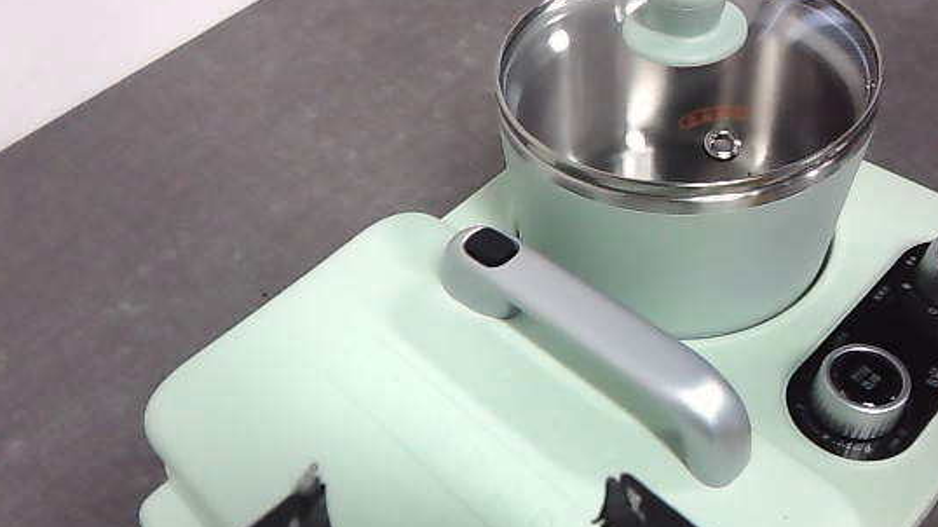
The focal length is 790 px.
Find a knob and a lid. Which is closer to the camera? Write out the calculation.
Knob: at (860, 386), depth ≈ 30.9 cm
Lid: at (632, 51), depth ≈ 34.0 cm
Compare the depths: 30.9 < 34.0
Answer: knob
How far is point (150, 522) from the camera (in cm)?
31.4
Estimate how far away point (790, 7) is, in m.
0.351
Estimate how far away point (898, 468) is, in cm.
30.7
